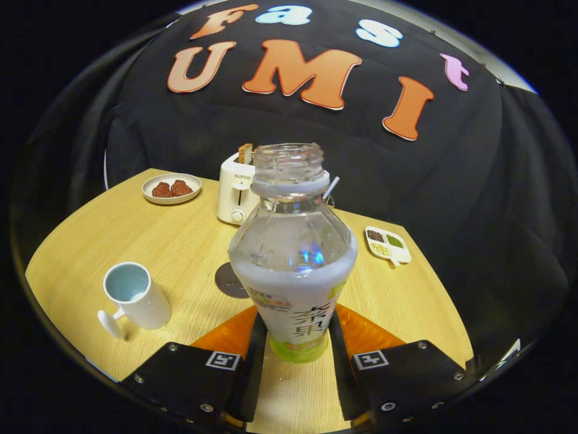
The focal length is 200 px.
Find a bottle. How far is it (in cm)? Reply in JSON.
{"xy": [293, 252], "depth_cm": 7.4}
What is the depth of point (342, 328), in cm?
10.7
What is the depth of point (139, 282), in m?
0.220
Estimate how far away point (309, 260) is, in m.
0.074
